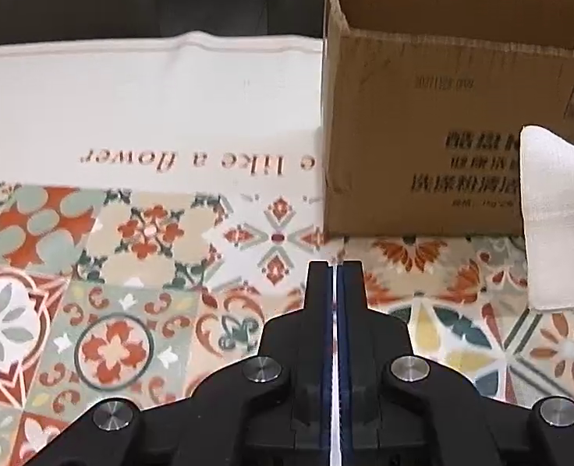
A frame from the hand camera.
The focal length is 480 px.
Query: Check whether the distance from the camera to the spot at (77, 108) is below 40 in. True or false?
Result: true
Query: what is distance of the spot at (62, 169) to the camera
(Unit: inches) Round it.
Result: approx. 15 in
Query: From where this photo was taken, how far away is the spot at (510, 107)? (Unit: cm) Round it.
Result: approx. 24 cm
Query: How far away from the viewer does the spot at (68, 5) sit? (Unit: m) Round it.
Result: approx. 0.58 m
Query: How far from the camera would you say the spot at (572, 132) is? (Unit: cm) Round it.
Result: approx. 25 cm
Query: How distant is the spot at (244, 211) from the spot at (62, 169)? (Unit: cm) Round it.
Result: approx. 17 cm
